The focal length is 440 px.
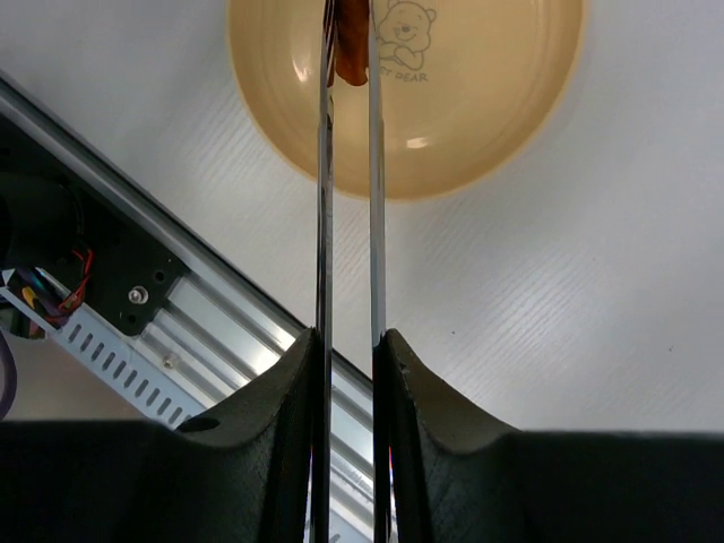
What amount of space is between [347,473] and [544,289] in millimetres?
189

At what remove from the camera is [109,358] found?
0.329m

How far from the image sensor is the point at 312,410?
4.56 inches

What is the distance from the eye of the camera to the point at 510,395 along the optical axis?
29.6 cm

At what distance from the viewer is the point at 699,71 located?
24.8cm

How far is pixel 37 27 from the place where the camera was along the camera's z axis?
11.78 inches

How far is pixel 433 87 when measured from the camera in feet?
0.875

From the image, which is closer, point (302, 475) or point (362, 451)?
point (302, 475)

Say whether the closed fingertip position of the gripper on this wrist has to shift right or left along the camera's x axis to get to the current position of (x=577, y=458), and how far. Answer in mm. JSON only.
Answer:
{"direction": "right", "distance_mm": 20}

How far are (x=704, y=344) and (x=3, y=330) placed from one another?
0.498 meters

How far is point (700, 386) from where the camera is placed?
0.277 meters

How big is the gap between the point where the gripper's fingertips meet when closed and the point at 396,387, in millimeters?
48

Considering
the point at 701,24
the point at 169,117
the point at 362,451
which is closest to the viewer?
the point at 701,24

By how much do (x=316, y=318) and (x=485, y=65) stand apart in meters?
0.188

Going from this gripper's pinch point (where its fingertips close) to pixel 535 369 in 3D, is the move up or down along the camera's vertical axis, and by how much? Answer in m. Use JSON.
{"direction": "down", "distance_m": 0.042}

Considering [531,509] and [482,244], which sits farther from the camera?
[482,244]

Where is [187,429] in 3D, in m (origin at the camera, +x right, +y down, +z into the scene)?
(-0.027, 0.024, 0.069)

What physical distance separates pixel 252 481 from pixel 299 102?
0.859ft

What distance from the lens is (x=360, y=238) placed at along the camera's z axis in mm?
292

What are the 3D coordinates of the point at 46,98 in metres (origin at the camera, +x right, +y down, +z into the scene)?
(-0.221, -0.124, 0.308)

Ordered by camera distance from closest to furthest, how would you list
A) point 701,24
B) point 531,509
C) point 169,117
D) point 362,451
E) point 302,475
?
point 531,509 → point 302,475 → point 701,24 → point 169,117 → point 362,451

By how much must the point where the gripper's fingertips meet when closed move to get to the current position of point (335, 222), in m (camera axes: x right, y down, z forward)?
(-0.014, -0.055, 0.143)

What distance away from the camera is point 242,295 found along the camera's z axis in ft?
1.017

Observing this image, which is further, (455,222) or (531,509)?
(455,222)

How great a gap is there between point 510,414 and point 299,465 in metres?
0.241

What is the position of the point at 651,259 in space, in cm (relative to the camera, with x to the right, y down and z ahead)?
(17.7, -1.0, 26.9)

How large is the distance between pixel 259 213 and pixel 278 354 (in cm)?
9.9
